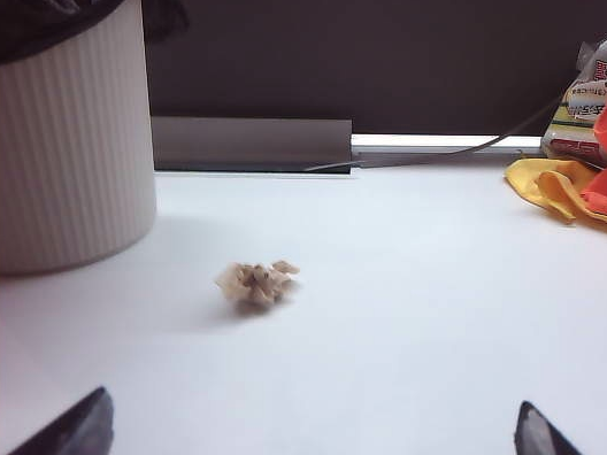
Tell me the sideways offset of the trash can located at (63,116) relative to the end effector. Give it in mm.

Around 240mm to the left.

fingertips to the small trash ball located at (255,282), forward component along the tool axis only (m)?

0.261m from the fingertips.

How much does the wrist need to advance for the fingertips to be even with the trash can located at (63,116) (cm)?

Roughly 33.0cm ahead of the tips.

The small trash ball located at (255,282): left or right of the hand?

Left.

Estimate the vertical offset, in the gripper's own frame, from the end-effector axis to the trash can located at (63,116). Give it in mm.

It's 86mm down in the gripper's frame.

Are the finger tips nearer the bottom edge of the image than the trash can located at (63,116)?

Yes.

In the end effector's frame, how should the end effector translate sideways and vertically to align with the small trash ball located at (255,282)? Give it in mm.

You'd move 83mm to the left and 200mm down.

